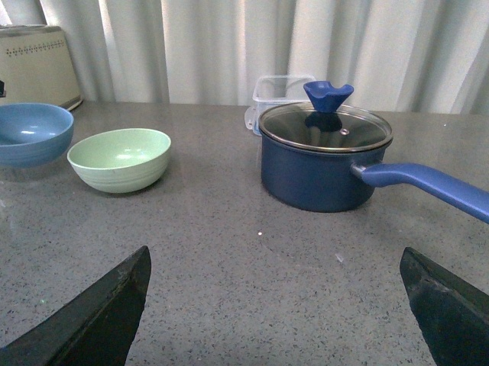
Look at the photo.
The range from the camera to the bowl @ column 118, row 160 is 46 cm.
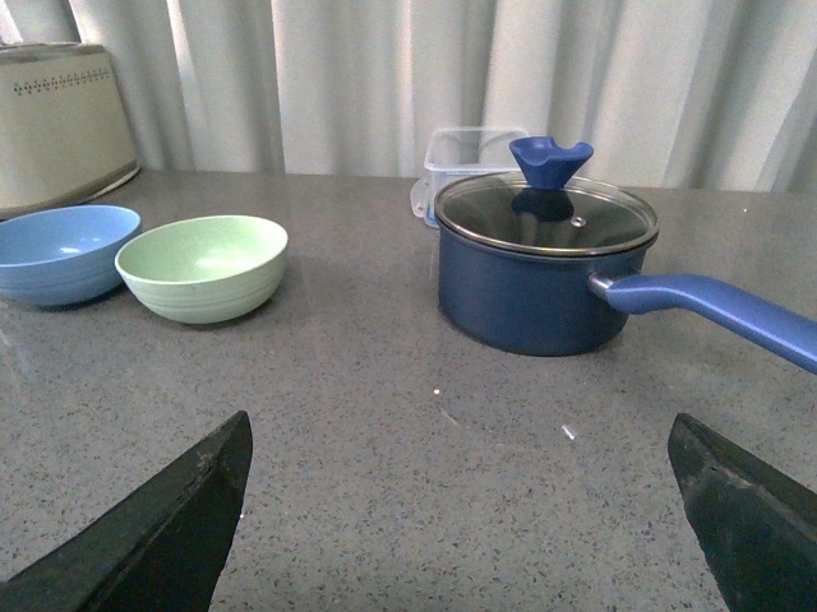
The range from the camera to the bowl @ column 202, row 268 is 46 cm.
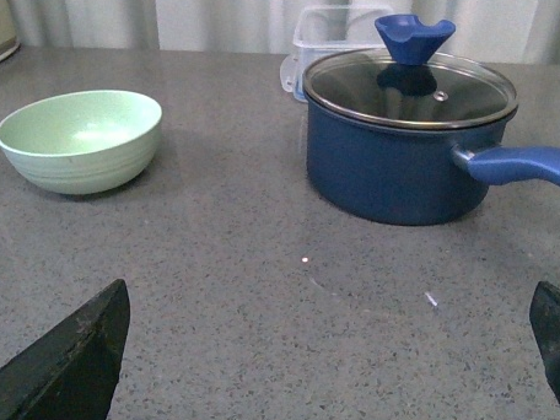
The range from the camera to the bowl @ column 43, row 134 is 44 cm.
